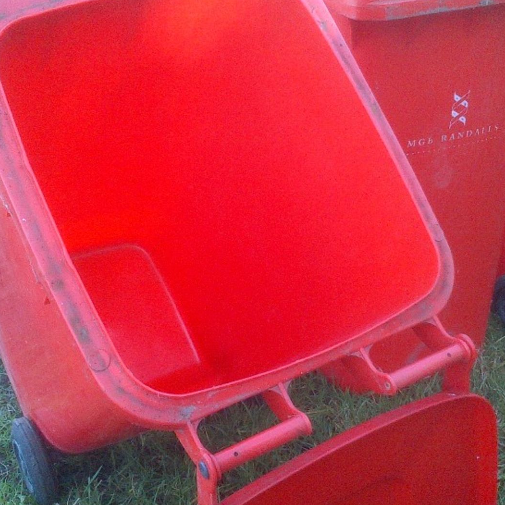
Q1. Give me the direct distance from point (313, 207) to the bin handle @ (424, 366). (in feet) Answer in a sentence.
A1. Point (313, 207) and the bin handle @ (424, 366) sit about 1.6 feet from each other.

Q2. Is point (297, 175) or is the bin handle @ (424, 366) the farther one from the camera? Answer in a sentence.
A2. Out of point (297, 175) and the bin handle @ (424, 366), the one further from the camera is point (297, 175).

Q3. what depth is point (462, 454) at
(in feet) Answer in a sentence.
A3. In camera coordinates, point (462, 454) has a depth of 4.9 feet.

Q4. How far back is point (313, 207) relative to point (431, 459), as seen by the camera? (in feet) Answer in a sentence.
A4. The front-to-back separation from point (431, 459) back to point (313, 207) is 1.1 feet.

